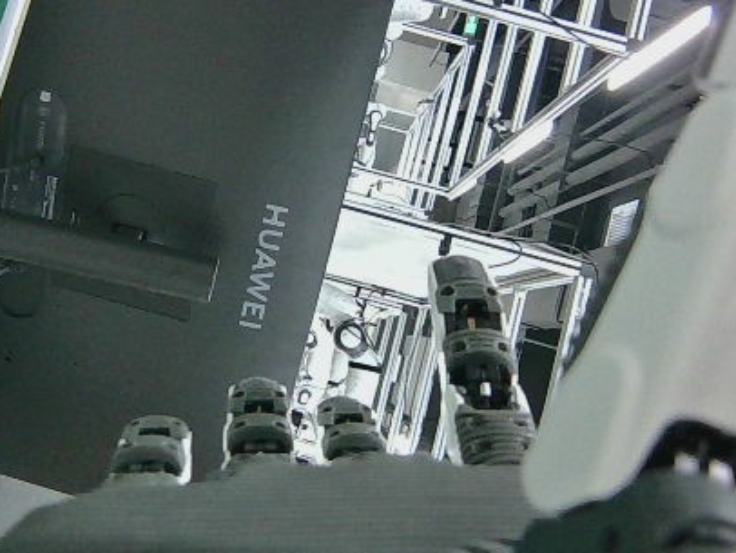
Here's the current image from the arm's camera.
In terms of depth, which comes first from the camera: the point at (240, 80) or the point at (731, 291)? Format: JSON
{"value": "point at (731, 291)"}
how far away is the point at (350, 519) from the camera in this shot
[m] Format: JSON
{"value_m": 0.087}
From where this photo was taken, how far away is the point at (305, 510)? [m] Format: JSON
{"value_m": 0.089}
